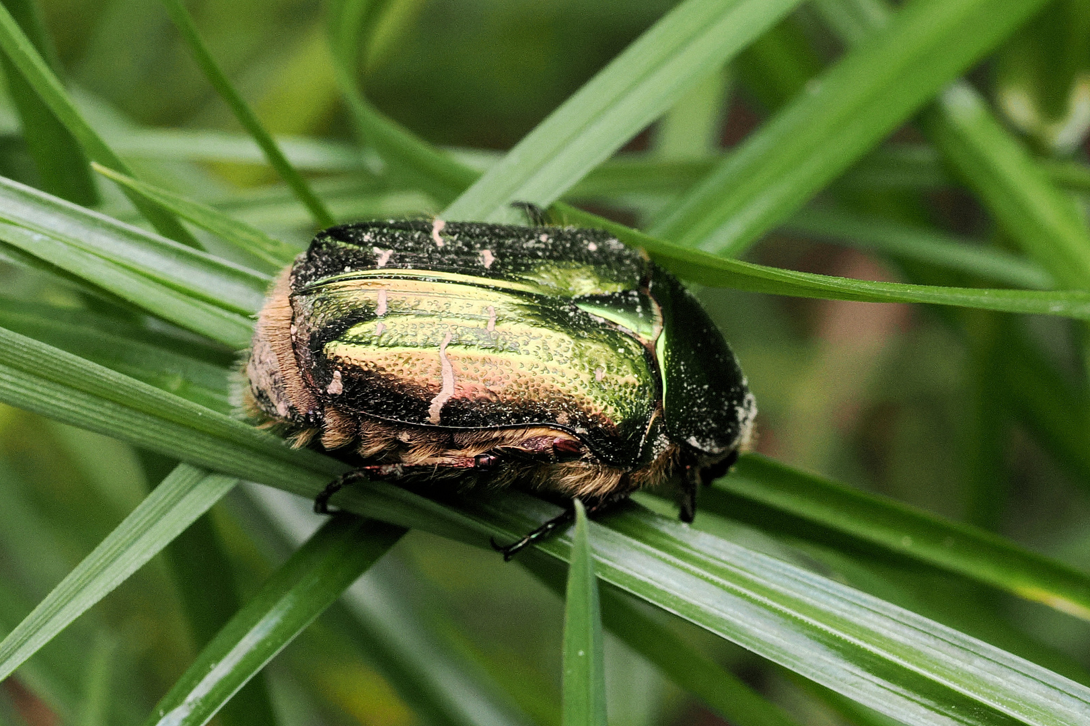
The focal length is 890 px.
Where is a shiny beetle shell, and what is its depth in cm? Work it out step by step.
Position in the image: (496, 359)
Endpoints: (258, 327), (751, 396)
Size in the image = √((751 − 258)² + (396 − 327)²) = 498 px
Physical size ≈ 1.7 cm
Distance from the camera = focal length × physical size ÷ size in the image = 890 × 1.7 ÷ 498 = 3.0 cm
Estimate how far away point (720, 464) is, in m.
0.034
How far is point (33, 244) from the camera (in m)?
0.025
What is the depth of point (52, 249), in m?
0.026
